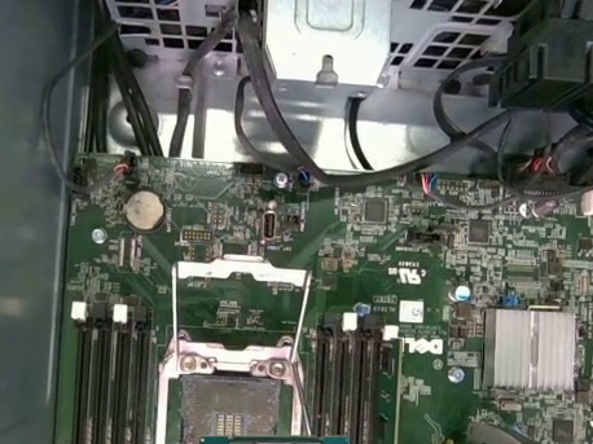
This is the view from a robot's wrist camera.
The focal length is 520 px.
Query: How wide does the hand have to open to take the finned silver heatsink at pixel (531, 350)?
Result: 4.7 cm
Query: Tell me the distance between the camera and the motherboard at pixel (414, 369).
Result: 27.6 cm
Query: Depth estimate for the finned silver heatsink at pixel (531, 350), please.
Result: 26.6 cm
